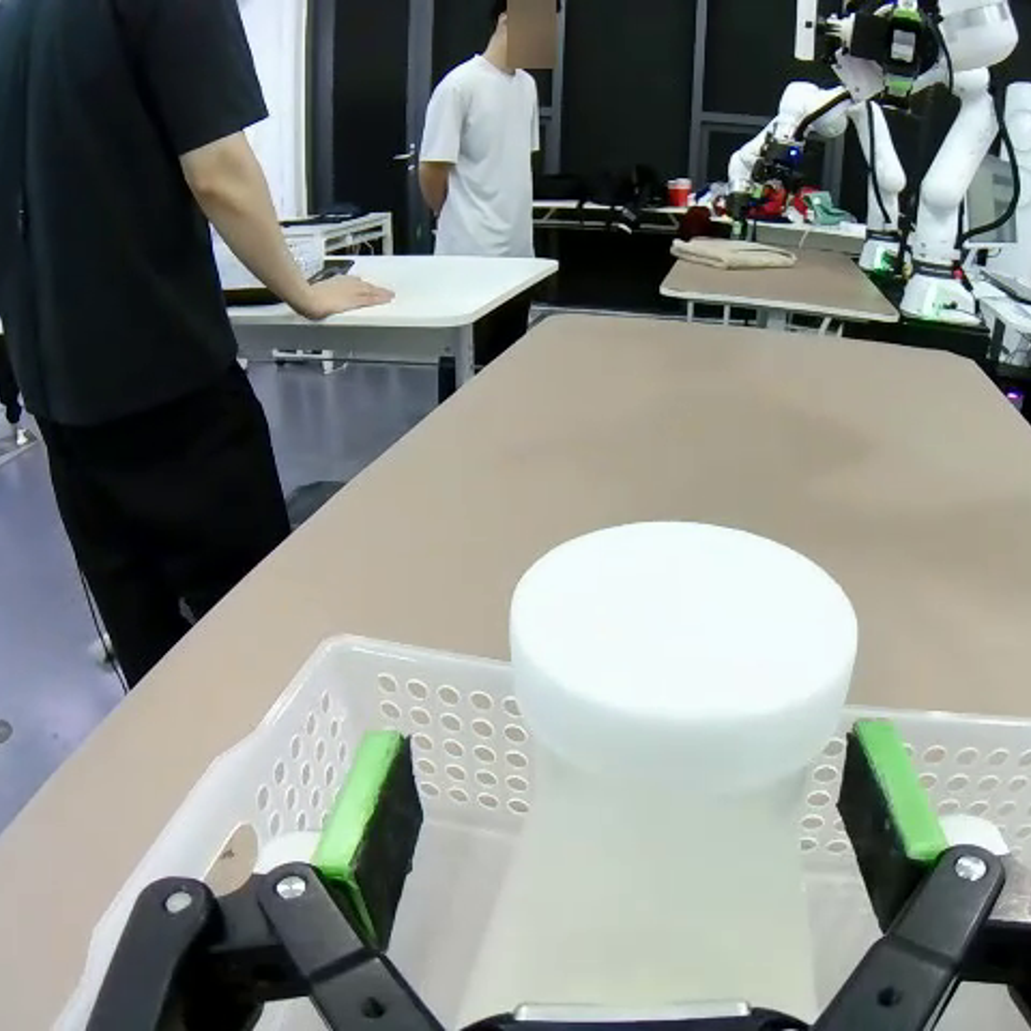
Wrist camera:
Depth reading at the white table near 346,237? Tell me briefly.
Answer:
It's roughly 374.1 cm from the lens.
